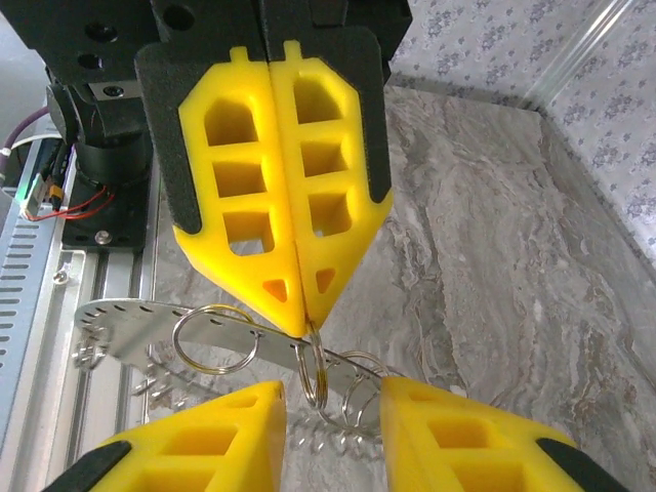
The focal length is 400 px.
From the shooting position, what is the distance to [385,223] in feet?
1.665

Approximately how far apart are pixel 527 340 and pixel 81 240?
0.490 m

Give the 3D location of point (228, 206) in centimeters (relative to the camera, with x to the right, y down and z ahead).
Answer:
(-2.2, -0.9, 8.6)

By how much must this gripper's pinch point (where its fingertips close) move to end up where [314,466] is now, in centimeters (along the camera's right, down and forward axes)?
(-1.4, 14.7, 23.5)

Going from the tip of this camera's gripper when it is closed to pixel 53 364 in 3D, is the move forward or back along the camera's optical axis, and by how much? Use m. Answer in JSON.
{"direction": "forward", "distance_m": 0.220}

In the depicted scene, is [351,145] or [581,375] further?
[581,375]

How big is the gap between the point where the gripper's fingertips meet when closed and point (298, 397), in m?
0.282

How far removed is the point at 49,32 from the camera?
0.089 metres

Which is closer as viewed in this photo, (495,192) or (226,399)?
(226,399)

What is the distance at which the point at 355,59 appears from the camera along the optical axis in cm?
8.9

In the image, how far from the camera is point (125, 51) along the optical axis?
101mm

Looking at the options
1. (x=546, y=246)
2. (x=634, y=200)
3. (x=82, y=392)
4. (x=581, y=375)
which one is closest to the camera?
(x=82, y=392)

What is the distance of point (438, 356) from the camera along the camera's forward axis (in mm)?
422

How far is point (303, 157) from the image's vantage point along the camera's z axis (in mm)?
92

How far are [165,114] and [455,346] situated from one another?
0.417m

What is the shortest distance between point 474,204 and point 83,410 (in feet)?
1.714

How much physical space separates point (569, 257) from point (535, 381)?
0.750ft

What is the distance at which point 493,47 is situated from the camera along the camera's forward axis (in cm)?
74.1

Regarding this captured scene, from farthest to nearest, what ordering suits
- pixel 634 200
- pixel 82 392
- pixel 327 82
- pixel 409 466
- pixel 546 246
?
pixel 634 200, pixel 546 246, pixel 82 392, pixel 327 82, pixel 409 466

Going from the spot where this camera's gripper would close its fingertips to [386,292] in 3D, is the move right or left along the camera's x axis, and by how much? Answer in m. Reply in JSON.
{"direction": "right", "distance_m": 0.063}

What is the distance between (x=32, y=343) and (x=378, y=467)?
303 millimetres

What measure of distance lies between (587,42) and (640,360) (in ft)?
1.917

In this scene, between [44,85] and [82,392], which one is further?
[44,85]

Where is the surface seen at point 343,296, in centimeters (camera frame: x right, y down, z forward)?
(1.5, 5.4, 42.9)

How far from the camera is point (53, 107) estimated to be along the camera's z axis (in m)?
0.327

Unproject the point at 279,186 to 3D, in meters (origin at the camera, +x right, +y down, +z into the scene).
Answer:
(-0.011, -0.013, 0.088)

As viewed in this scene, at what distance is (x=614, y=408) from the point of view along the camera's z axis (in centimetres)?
45.2
